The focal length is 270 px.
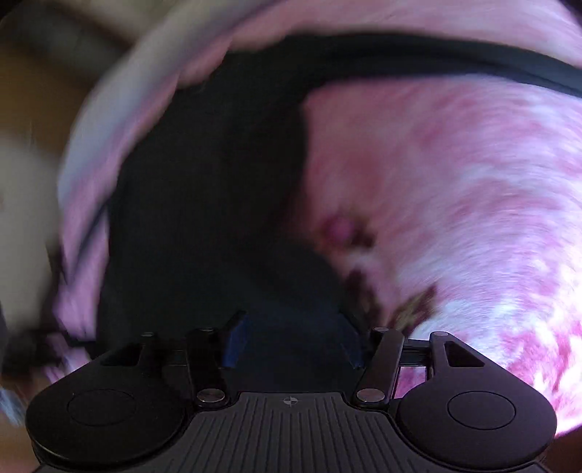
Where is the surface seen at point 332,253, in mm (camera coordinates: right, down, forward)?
(43, 0, 229)

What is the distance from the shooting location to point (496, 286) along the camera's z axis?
0.148 m

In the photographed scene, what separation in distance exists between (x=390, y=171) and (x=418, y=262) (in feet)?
0.266

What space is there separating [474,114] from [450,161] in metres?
0.062

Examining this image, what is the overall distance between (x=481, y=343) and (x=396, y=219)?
0.116 m

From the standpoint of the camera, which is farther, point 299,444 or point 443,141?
point 443,141

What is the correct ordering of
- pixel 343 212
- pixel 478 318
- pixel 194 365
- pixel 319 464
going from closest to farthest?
pixel 319 464, pixel 194 365, pixel 478 318, pixel 343 212

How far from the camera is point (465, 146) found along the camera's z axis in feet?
0.593

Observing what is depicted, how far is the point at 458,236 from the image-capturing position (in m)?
0.173

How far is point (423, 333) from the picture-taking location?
17.2cm

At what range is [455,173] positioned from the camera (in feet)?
0.600

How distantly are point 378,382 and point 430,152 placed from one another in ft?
0.679

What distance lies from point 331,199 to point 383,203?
0.160ft

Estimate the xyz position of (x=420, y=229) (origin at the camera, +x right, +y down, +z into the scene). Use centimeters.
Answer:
(10.6, -1.8, 19.1)

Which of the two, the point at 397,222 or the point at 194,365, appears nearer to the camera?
the point at 194,365

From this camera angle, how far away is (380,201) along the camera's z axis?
21.4 centimetres

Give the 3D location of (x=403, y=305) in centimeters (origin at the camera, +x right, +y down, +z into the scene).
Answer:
(9.0, 3.8, 18.6)

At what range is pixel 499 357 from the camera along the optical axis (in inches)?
5.27

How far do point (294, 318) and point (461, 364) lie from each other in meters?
0.161

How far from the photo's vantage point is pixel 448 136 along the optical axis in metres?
0.190

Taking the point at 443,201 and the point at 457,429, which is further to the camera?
the point at 443,201

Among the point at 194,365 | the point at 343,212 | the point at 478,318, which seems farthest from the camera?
the point at 343,212

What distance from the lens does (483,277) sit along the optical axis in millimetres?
155
